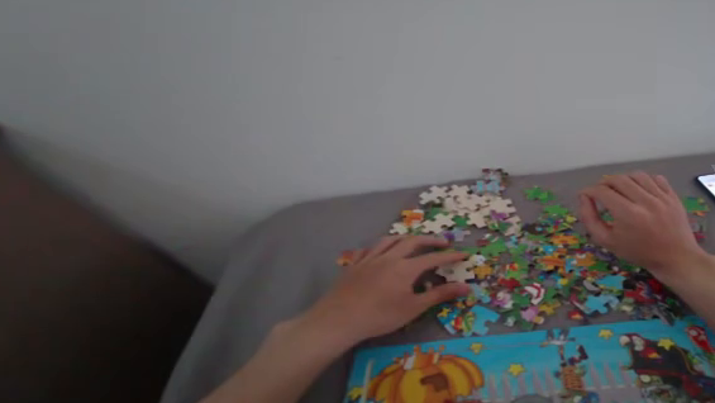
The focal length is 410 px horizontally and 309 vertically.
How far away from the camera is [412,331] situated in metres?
0.363

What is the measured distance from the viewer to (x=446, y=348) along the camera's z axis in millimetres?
338

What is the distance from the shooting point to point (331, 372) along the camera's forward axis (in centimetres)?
35.6

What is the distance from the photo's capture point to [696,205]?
35.5 cm

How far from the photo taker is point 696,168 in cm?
39.6

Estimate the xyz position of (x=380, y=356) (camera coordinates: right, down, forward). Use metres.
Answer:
(0.020, 0.167, 0.351)

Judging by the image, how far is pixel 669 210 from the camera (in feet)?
0.923

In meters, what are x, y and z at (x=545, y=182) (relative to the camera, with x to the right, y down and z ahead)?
(0.224, -0.030, 0.462)

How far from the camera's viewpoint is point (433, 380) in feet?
1.048

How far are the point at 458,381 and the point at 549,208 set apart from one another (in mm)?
246

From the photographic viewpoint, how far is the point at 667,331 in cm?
27.4

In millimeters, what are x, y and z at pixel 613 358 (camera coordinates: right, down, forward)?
(191, 164, 276)

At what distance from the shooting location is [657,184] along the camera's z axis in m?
0.295

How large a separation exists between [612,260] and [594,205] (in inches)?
3.17
